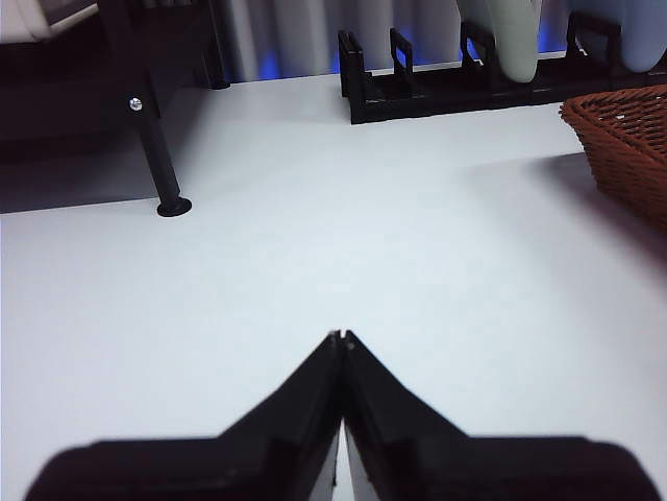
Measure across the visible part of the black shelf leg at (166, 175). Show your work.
Real size ≈ 8.0 cm
Opposite edges: (152, 117), (176, 215)
Apparent size = √((176 − 152)² + (215 − 117)²) = 101 px
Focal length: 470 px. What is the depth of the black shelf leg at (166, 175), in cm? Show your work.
Distance from the camera = focal length × real size ÷ apparent size = 470 × 8.0 ÷ 101 = 37.2 cm
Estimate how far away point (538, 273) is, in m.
0.306
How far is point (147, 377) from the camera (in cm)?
25.4
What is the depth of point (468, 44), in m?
0.619
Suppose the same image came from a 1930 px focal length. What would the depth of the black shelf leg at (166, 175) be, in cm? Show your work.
Distance from the camera = focal length × real size ÷ apparent size = 1930 × 8.0 ÷ 101 = 152.9 cm
